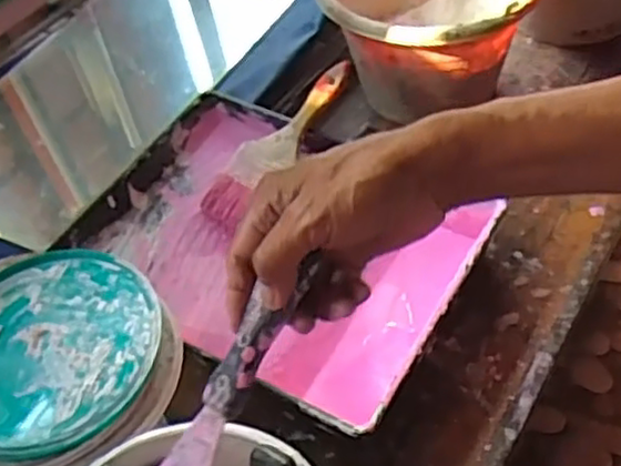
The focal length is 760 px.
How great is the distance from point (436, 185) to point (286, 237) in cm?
7.6

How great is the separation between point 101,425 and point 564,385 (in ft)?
4.015

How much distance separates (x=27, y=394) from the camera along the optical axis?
0.506 metres

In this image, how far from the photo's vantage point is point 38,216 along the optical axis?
1.384m

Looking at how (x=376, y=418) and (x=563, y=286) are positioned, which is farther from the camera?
(x=563, y=286)

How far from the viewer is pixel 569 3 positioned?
959 millimetres

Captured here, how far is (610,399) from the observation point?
1.472m

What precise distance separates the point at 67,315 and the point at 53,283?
36 mm

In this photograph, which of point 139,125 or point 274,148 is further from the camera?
point 139,125

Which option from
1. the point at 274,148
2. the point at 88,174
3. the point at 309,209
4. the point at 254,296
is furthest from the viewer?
the point at 88,174

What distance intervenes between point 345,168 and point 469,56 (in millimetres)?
513

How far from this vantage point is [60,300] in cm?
55.6

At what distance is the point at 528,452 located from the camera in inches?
55.01

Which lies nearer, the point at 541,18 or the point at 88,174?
the point at 541,18

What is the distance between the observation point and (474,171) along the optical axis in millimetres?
367

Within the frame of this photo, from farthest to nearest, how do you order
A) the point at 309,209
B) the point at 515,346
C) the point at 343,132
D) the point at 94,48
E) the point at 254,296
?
the point at 94,48
the point at 343,132
the point at 515,346
the point at 254,296
the point at 309,209

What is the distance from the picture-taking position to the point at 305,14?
104.3 centimetres

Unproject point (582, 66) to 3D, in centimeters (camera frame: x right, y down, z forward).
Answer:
(34.4, -21.0, 96.7)

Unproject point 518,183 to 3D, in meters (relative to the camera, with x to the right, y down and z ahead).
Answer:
(0.102, -0.024, 0.371)

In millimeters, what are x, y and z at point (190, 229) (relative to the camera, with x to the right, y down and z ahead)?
(-122, -3, 785)

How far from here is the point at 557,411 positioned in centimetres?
146.6

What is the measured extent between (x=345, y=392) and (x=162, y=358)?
209mm

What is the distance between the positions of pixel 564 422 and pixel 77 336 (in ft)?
3.831
